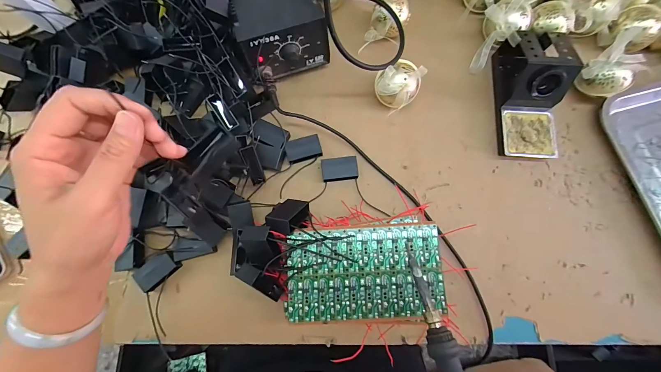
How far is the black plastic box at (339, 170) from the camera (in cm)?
38.9
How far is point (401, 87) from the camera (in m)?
0.36
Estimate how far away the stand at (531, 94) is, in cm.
37.5
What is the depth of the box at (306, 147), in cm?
39.5
